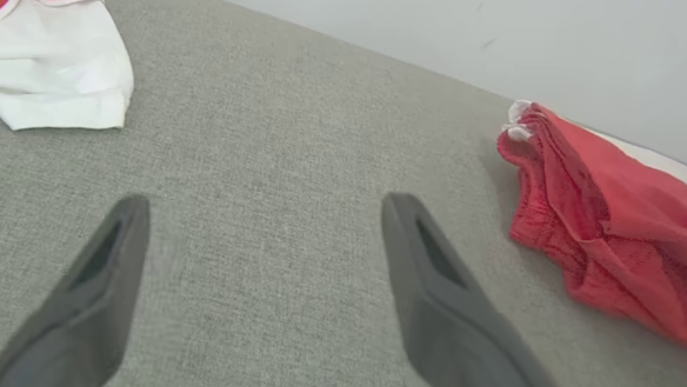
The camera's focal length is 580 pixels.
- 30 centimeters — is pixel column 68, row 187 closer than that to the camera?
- Yes
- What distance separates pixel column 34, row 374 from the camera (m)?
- The depth is 0.068 meters.
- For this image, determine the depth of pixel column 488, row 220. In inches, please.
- Depth: 13.8 inches.
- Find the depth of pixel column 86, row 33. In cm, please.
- I'd say 31.8 centimeters.
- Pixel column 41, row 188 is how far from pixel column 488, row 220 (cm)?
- Close to 24.5 centimeters.
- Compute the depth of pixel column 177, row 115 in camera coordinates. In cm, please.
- It's 30.9 centimeters away.
